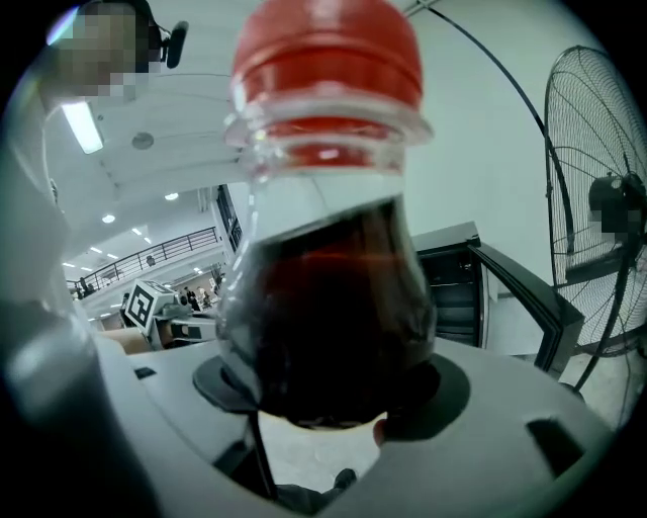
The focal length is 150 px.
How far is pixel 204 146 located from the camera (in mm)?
1430

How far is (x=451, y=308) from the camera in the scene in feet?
2.31

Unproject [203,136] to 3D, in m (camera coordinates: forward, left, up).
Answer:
(1.274, 1.473, 1.459)

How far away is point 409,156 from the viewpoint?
0.83 metres

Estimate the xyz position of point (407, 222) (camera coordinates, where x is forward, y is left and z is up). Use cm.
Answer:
(101.5, -60.6, 24.4)

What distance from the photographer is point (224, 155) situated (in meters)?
1.81

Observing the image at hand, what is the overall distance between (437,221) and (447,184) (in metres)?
0.24

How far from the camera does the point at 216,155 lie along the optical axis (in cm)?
171.4

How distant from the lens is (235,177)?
2.11 metres

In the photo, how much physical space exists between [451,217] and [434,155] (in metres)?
0.40

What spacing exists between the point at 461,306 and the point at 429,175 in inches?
31.97

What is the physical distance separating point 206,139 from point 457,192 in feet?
8.56

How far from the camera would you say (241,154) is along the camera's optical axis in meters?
1.96

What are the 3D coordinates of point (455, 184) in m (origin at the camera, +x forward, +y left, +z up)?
(0.705, -0.792, 0.429)

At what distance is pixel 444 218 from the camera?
0.82 m

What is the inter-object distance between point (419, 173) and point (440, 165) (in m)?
0.15

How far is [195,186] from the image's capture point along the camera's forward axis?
5.681 ft
